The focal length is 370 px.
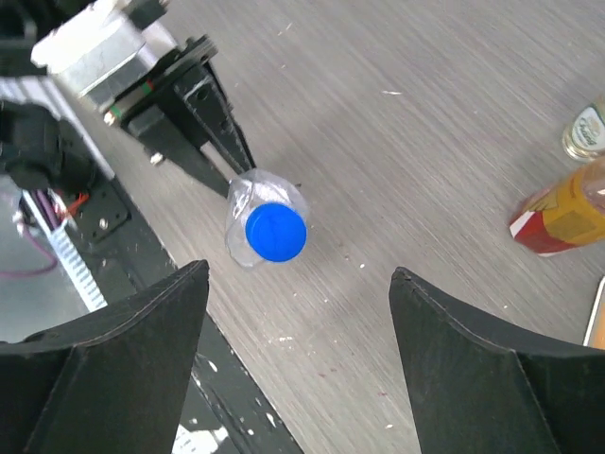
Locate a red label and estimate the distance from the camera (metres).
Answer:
(542, 235), 0.390 metres

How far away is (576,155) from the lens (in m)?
0.443

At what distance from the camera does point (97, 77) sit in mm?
165

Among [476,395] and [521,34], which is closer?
[476,395]

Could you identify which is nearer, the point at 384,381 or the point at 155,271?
the point at 384,381

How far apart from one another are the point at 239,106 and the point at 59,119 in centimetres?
27.6

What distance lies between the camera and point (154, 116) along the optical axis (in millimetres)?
216

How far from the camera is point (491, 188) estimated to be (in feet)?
1.512

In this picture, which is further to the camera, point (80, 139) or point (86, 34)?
point (80, 139)

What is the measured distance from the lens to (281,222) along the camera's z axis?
0.185 meters

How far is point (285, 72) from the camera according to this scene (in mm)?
528

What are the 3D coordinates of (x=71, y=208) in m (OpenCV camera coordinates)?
(-0.324, -0.025, 0.511)

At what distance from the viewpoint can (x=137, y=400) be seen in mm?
87

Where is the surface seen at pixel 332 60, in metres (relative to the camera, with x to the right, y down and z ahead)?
(0.040, -0.236, 0.524)

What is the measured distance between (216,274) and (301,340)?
0.137 m

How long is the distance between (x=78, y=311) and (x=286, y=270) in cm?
28.5

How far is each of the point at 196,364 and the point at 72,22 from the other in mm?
398

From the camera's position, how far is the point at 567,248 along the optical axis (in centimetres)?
38.0
